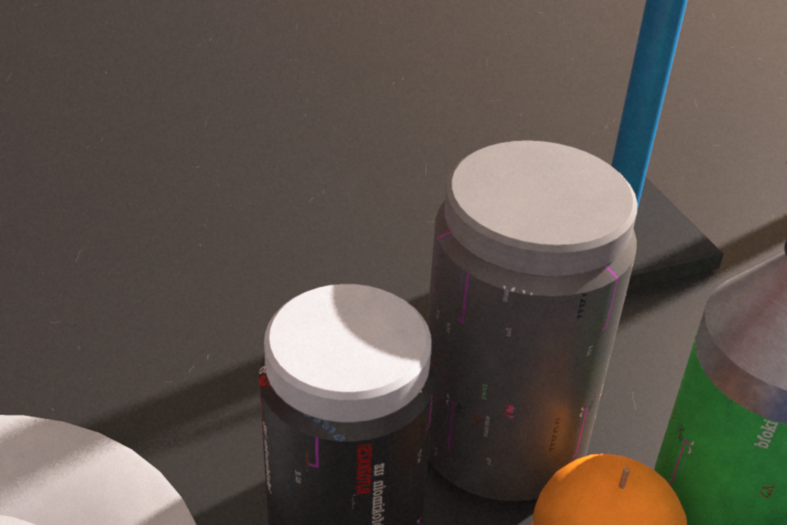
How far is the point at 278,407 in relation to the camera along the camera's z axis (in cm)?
35.7

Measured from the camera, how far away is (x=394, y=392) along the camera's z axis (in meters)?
0.345

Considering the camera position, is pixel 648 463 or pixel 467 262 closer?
pixel 467 262

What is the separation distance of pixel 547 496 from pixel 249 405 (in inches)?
6.36

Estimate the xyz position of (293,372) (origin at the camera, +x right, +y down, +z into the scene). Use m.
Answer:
(-0.034, 0.038, 0.346)

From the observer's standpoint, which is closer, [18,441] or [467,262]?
[467,262]

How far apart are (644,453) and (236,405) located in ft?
0.652

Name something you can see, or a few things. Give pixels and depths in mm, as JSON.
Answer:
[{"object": "jar", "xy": [524, 312], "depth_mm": 376}]

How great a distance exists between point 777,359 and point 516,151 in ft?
0.422

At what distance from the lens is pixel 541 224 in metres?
0.371

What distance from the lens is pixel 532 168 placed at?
0.400 m

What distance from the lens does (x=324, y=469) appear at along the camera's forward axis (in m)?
0.360

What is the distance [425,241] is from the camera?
0.600 metres

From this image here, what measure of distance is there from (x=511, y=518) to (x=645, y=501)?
77 mm

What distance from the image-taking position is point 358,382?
343mm

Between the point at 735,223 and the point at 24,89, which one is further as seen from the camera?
the point at 24,89

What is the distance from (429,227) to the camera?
0.611 m

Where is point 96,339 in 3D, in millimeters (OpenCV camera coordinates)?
(-156, 40, 524)
